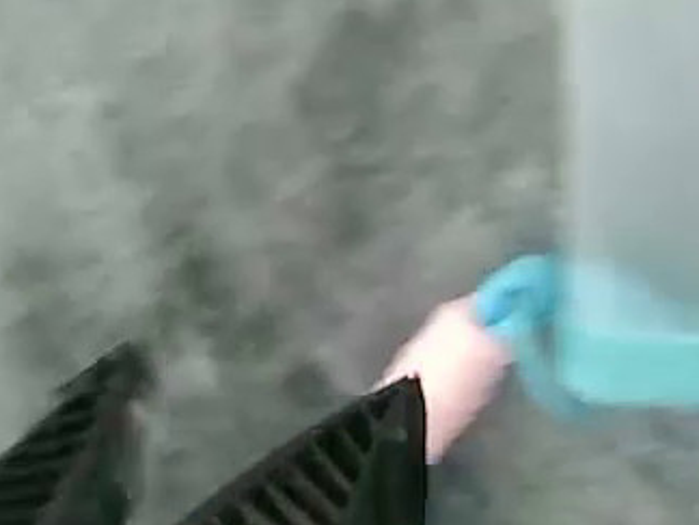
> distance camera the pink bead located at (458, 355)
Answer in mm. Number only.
155
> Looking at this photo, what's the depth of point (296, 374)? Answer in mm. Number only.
173
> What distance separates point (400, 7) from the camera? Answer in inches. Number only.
6.1
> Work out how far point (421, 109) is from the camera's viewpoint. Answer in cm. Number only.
15.6
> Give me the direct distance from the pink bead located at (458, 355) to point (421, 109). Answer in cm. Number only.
4.0
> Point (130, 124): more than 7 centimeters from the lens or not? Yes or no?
yes
